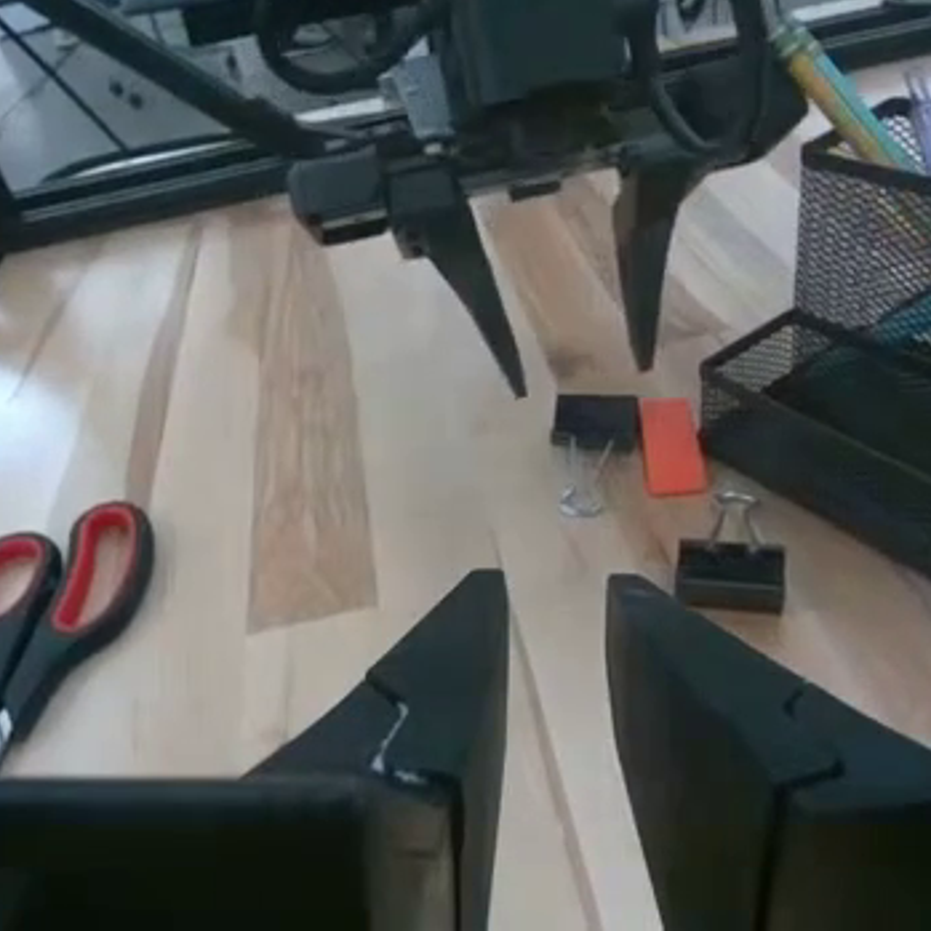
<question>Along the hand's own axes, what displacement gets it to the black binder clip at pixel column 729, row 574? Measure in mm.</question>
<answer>Right by 67 mm, down by 72 mm and forward by 140 mm.</answer>
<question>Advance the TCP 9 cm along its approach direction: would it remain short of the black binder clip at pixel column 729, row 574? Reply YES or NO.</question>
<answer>YES.</answer>
